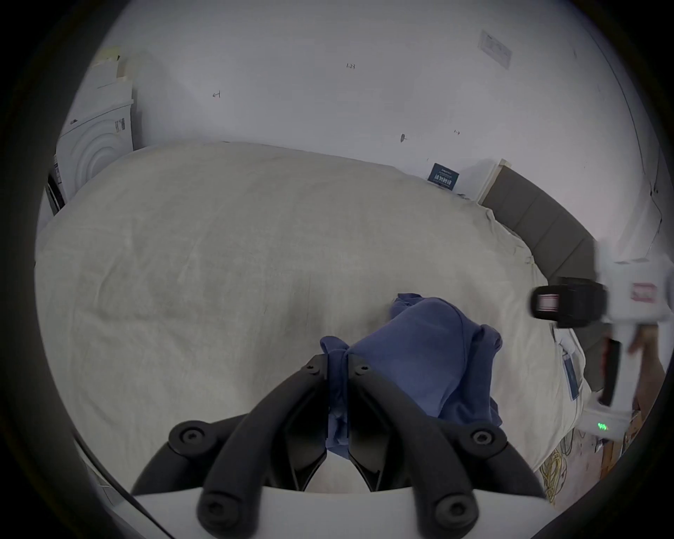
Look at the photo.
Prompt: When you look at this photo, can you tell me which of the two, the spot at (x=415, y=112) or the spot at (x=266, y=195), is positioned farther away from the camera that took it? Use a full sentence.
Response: Out of the spot at (x=415, y=112) and the spot at (x=266, y=195), the one further from the camera is the spot at (x=415, y=112).

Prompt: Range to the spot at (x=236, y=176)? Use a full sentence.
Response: In this image, the depth of the spot at (x=236, y=176) is roughly 46.3 cm.

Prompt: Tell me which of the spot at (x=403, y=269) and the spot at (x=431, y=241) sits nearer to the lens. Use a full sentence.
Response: Measured from the camera, the closer of the spot at (x=403, y=269) and the spot at (x=431, y=241) is the spot at (x=403, y=269).

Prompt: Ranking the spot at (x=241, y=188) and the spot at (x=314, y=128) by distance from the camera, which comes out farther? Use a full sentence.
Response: Of the pair the spot at (x=241, y=188) and the spot at (x=314, y=128), the one farther out is the spot at (x=314, y=128).

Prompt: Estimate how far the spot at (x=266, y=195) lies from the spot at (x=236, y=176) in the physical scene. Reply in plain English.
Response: Straight-line distance, the spot at (x=236, y=176) to the spot at (x=266, y=195): 15.3 cm.

